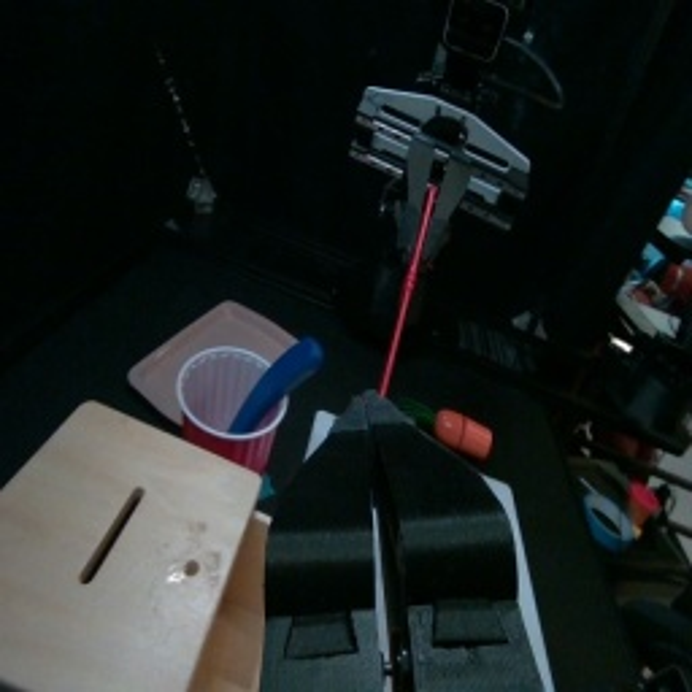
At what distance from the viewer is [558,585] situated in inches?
18.36

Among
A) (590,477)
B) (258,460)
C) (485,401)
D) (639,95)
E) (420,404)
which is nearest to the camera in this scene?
(258,460)

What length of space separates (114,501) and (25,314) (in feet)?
1.164

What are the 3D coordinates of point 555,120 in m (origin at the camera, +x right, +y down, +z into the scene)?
(0.421, -0.346, 0.839)

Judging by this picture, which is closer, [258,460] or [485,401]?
[258,460]

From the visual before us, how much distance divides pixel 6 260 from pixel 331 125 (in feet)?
2.030

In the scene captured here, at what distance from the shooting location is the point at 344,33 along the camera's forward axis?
2.697ft

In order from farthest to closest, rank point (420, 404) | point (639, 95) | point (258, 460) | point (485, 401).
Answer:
point (639, 95) > point (485, 401) > point (420, 404) > point (258, 460)

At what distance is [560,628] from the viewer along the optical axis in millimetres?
428

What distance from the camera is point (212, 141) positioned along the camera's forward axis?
2.969 feet

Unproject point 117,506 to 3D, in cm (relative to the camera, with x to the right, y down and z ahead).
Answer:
(-14.3, 7.4, 25.7)

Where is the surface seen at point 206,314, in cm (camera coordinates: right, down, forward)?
(-21.2, -3.7, 62.5)

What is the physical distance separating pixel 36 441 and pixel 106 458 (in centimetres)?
19.7

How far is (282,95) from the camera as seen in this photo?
0.877 m

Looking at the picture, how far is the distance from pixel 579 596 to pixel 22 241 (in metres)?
0.699

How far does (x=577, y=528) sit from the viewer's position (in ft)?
1.768

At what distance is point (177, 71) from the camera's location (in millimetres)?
716

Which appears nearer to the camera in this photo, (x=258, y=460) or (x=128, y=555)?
(x=128, y=555)

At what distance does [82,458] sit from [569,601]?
0.482m

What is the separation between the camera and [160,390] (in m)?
0.497

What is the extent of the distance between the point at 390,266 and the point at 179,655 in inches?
23.16

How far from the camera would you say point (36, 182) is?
18.57 inches

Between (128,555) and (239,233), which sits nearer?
(128,555)
